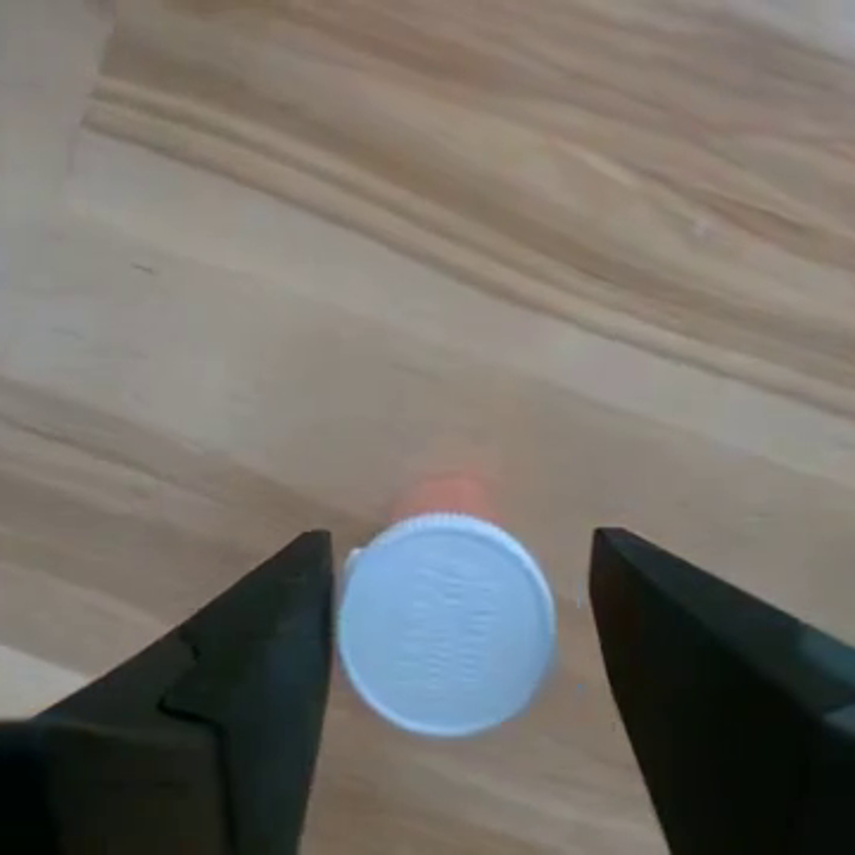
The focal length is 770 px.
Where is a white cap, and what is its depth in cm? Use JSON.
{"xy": [447, 621], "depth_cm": 8.9}
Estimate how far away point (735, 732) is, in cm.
7.0
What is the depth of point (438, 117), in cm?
14.8
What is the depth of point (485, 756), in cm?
15.7
